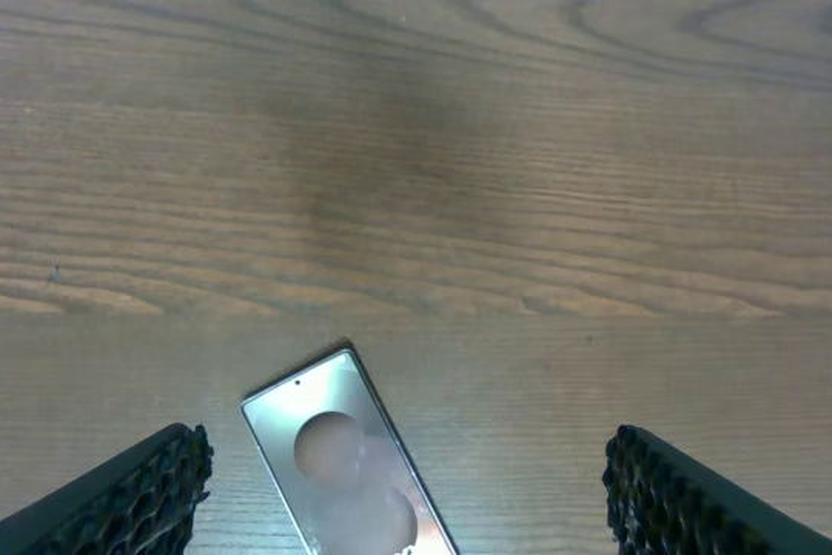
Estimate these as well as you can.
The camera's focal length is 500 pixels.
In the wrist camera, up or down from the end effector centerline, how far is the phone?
Down: 17.5 cm

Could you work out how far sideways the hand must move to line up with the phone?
Left: 4.2 cm

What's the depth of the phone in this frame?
31.5 cm

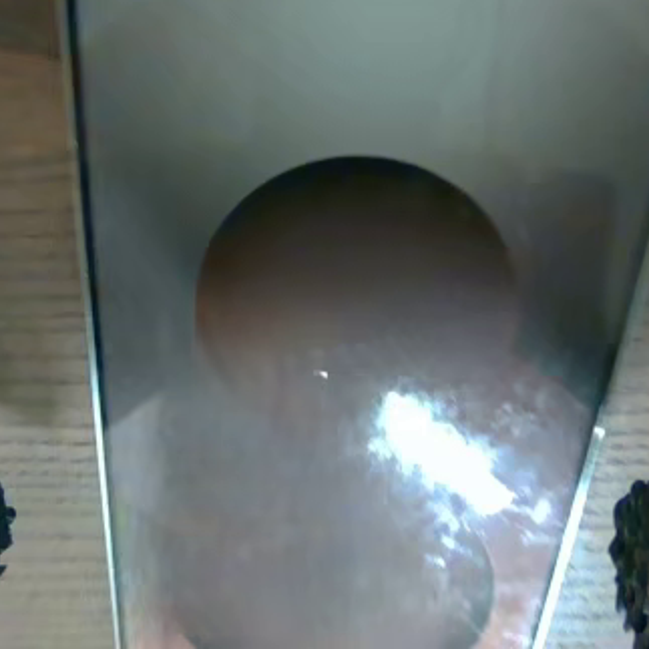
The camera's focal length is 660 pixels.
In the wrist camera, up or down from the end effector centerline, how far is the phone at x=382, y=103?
Up: 5.6 cm

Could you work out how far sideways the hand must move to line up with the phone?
Right: 1.1 cm

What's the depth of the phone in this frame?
8.8 cm

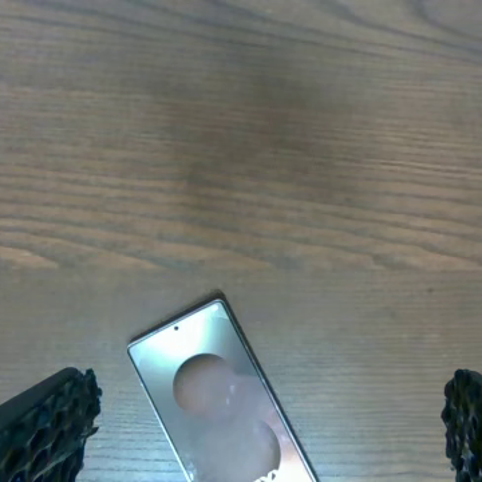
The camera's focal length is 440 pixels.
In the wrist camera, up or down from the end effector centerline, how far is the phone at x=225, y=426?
Down: 18.6 cm

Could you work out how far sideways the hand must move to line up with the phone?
Left: 3.4 cm

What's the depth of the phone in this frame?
31.4 cm

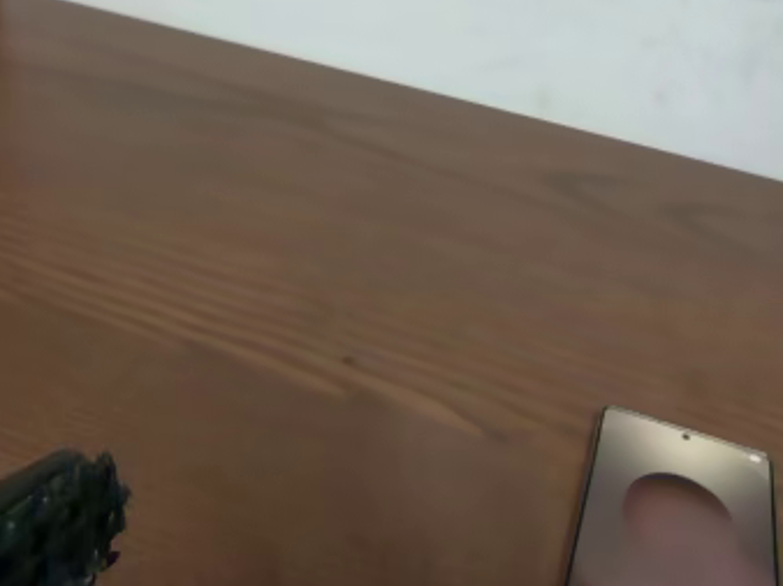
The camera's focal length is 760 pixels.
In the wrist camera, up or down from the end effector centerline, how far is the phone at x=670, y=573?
Down: 16.6 cm

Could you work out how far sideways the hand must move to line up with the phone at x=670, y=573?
Right: 7.2 cm

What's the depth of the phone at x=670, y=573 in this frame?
27.9 cm

